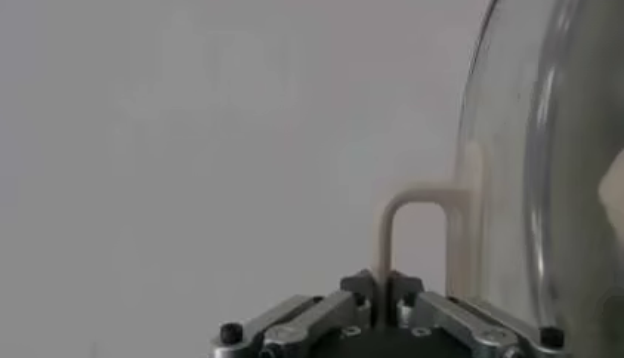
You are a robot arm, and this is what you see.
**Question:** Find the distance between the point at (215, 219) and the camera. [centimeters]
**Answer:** It's roughly 54.4 centimeters from the lens.

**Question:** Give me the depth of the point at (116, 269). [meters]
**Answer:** 0.553 meters, roughly.

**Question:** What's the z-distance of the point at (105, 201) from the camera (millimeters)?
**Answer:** Estimated at 551 millimeters.

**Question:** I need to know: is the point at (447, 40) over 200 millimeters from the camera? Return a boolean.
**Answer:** True

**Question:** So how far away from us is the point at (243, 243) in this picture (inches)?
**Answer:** The camera is 21.4 inches from the point at (243, 243).

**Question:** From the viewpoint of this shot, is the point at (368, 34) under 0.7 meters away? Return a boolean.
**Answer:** True

